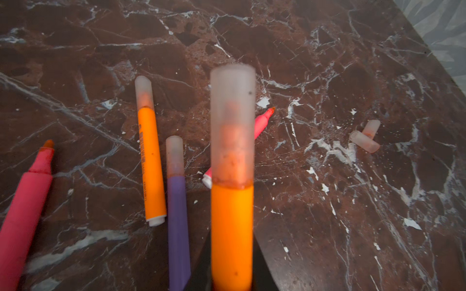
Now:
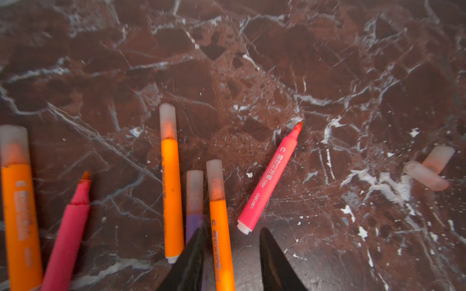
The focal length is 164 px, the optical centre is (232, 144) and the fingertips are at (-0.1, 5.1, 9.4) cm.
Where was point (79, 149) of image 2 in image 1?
[38, 119]
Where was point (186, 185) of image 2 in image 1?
[166, 151]
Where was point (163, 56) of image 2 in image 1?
[137, 38]
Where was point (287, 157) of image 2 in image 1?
[260, 129]
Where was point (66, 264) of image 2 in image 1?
[20, 240]
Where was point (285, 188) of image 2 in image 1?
[259, 154]
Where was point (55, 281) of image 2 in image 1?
[5, 259]
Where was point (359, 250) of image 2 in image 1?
[324, 202]
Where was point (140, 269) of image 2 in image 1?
[116, 240]
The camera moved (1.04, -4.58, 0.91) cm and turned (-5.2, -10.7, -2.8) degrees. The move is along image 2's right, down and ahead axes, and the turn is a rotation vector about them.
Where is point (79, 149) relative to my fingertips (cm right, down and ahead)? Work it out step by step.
Same point in image 1: (38, 119)
Lens distortion: small
Without the rotation = (38, 119) rotated by (5.2, 10.7, 2.8) degrees = (98, 102)
Shift in y = 102 - 149 = -47 px
Pixels from centre = 102 - 144 = -42 px
Depth = (focal length * move down - pixels from centre * move ahead) / shift = (164 * (-4.58) - (-42) * 0.91) / (-47) = (-751.12 - (-38.22)) / (-47) = -712.9 / (-47) = 15.2 cm
Right of the camera = (x - centre x) * depth / focal length = (79 - 232) * 15.2 / 164 = -14.2 cm
Down from the camera = (y - centre y) * depth / focal length = (149 - 144) * 15.2 / 164 = 0.5 cm
Offset = (right, down, depth) - fingertips = (-14.2, 0.5, 15.2) - (-0.1, 5.1, 9.4) = (-14.1, -4.6, 5.8) cm
Is that point where the fingertips would close? no
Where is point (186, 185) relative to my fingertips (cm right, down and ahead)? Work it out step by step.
Same point in image 1: (166, 151)
Lens distortion: small
Without the rotation = (166, 151) rotated by (5.2, 10.7, 2.8) degrees = (200, 134)
Shift in y = 134 - 185 = -51 px
Pixels from centre = 134 - 144 = -10 px
Depth = (focal length * move down - pixels from centre * move ahead) / shift = (164 * (-4.58) - (-10) * 0.91) / (-51) = (-751.12 - (-9.1)) / (-51) = -742.02 / (-51) = 14.5 cm
Right of the camera ~ -4.0 cm
Down from the camera ~ 3.4 cm
Offset = (right, down, depth) - fingertips = (-4.0, 3.4, 14.5) - (-0.1, 5.1, 9.4) = (-3.9, -1.7, 5.1) cm
Is that point where the fingertips would close? no
